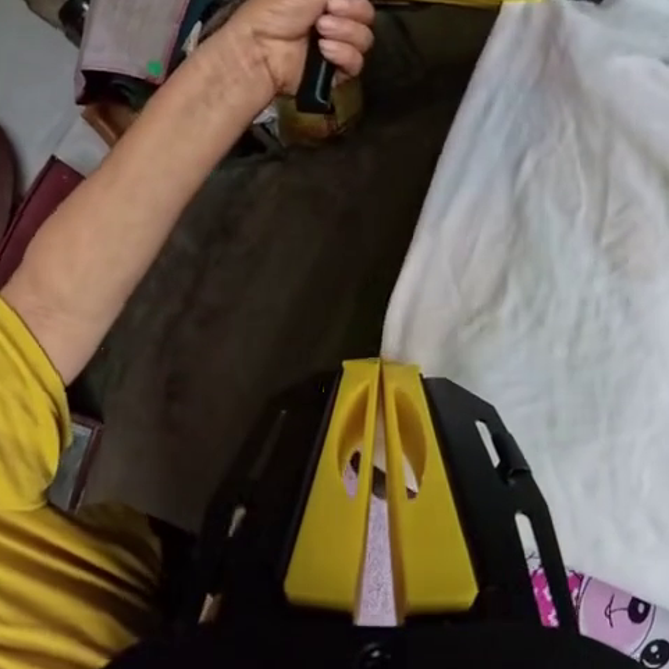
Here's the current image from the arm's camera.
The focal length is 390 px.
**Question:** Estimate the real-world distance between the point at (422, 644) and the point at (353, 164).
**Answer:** Around 86 inches.

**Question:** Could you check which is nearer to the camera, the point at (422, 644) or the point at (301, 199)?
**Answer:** The point at (422, 644).

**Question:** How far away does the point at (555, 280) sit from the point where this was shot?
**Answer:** Around 6 inches.

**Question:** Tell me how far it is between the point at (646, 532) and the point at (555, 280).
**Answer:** Around 4 inches.

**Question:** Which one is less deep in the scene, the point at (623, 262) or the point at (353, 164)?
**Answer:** The point at (623, 262).

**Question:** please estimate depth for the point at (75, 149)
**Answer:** Around 103 inches.

